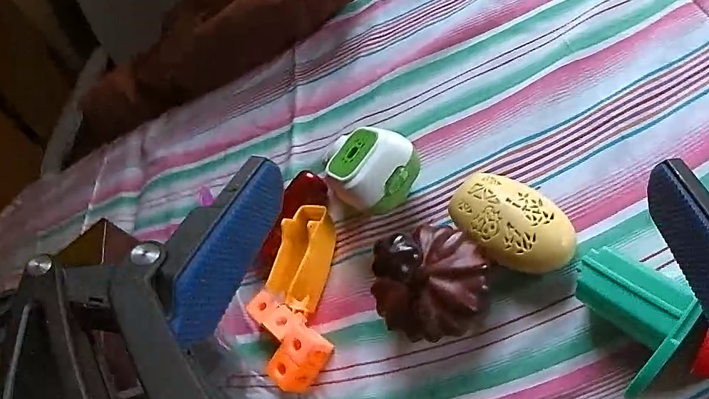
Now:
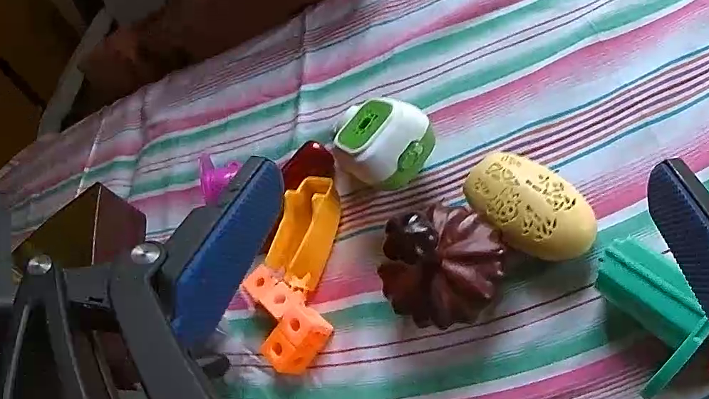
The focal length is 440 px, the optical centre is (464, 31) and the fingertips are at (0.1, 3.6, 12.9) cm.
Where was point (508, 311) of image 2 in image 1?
[496, 322]
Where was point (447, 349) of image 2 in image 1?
[441, 361]
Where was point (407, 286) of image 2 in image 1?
[396, 302]
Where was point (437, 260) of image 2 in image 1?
[423, 277]
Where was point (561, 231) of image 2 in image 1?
[540, 245]
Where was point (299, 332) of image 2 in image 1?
[301, 351]
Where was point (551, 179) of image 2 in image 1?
[530, 196]
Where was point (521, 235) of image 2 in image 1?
[504, 250]
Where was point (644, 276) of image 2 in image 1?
[622, 285]
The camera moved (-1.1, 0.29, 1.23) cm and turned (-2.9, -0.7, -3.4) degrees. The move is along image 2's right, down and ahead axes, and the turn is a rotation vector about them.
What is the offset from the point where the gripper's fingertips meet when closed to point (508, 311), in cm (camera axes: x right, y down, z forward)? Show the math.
In image 1: (496, 322)
Lens distortion: too large to triangulate
Depth ≈ 18.0 cm
Right of the camera ≈ 2.1 cm
Down from the camera ≈ 13.5 cm
Offset = (right, down, depth) - fingertips = (2.1, 13.5, 18.0) - (0.1, 3.6, 12.9) = (2.0, 9.9, 5.1) cm
Would the fingertips close on that exact spot? no
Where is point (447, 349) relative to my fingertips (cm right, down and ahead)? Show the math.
In image 1: (441, 361)
Lens distortion: too large to triangulate
Depth ≈ 17.3 cm
Right of the camera ≈ -0.9 cm
Down from the camera ≈ 15.5 cm
Offset = (right, down, depth) - fingertips = (-0.9, 15.5, 17.3) - (0.1, 3.6, 12.9) = (-1.0, 11.9, 4.4) cm
Would the fingertips close on that exact spot? no
